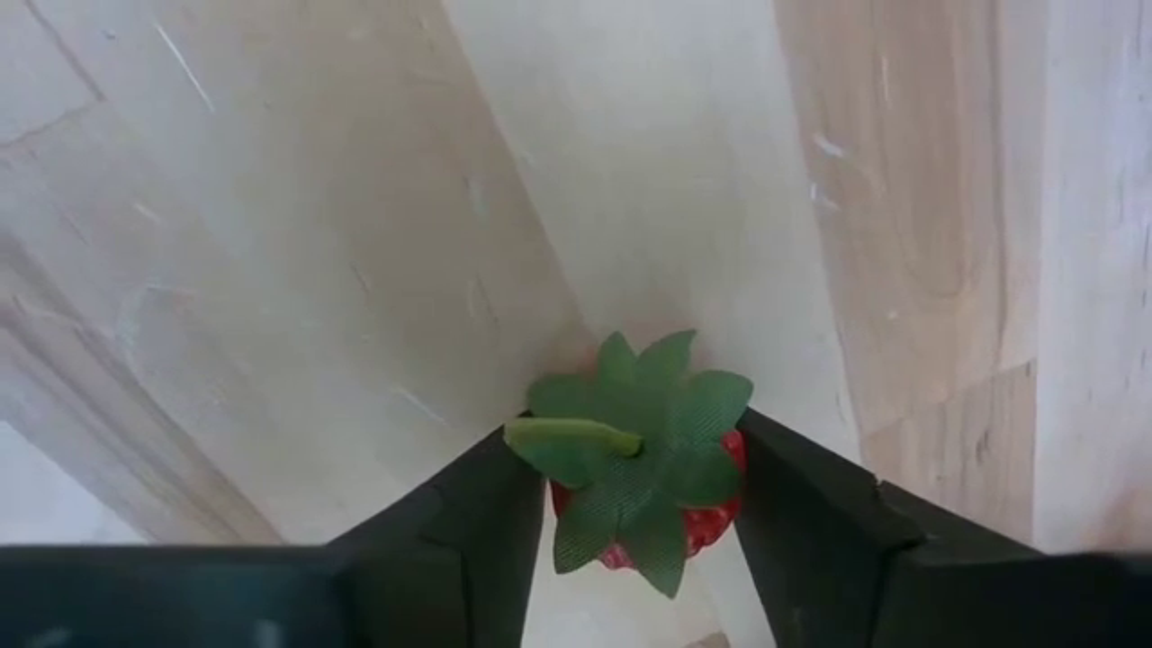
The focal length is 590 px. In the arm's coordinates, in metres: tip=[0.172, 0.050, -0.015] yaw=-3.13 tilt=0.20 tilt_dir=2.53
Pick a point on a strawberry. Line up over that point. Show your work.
Strawberry: pixel (641, 472)
Going straight down, the gripper lands at: (635, 428)
Offset right in the picture ≈ -0.005 m
Offset up in the picture ≈ 0.008 m (as if seen from straight overhead; perspective puts the point's pixel below the landing spot)
Picture right, in the arm's axes = (cos(yaw), sin(yaw)) = (cos(-3.13), sin(-3.13)) = (-1.000, -0.012)
Picture up, in the arm's axes = (-sin(yaw), cos(yaw)) = (0.012, -1.000)
Move = offset right * picture right + offset up * picture up = -0.005 * (-1.000, -0.012) + 0.008 * (0.012, -1.000) = (0.005, -0.008) m
New position = tip + move = (0.172, 0.050) + (0.005, -0.008) = (0.177, 0.042) m
Length of the move = sqrt(0.005^2 + (-0.008)^2) = 0.009 m
Lined up before the move (within 0.02 m)? 0.009 < 0.02, so yes
